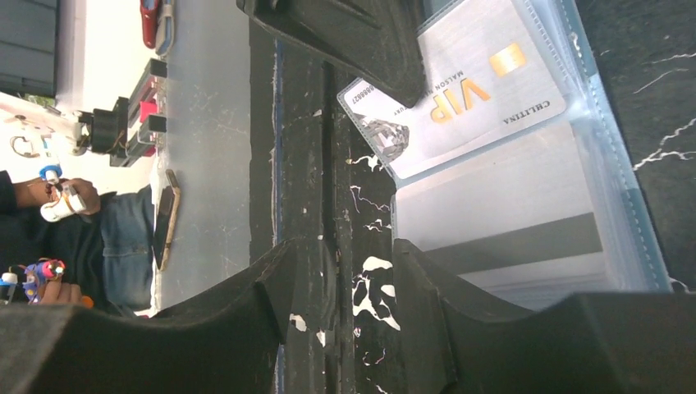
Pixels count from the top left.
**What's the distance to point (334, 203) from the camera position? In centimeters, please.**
Along the camera's viewing axis, point (334, 203) is 26.0cm out.

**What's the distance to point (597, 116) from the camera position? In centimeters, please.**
Along the camera's viewing axis, point (597, 116) is 12.5cm out.

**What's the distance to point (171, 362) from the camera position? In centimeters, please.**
Along the camera's viewing axis, point (171, 362) is 5.1cm out.

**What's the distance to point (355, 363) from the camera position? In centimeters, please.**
Along the camera's viewing axis, point (355, 363) is 22.9cm out.

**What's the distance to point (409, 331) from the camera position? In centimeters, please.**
Along the camera's viewing axis, point (409, 331) is 11.0cm out.

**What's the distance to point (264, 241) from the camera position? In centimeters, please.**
Along the camera's viewing axis, point (264, 241) is 32.9cm out.

